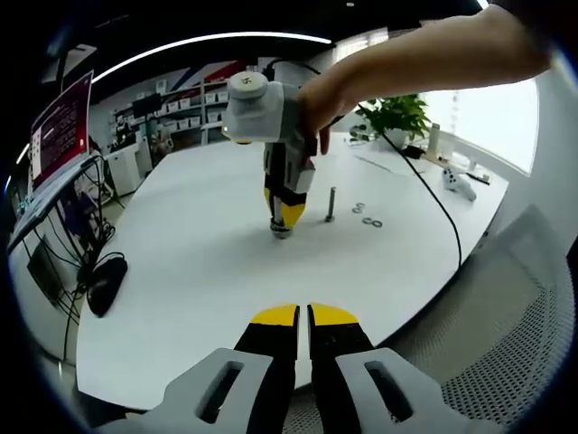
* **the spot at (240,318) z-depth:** 18 cm.
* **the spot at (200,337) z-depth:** 15 cm.
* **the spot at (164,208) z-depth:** 37 cm.
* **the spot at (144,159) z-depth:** 258 cm.
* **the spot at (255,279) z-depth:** 23 cm.
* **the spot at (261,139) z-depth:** 17 cm.
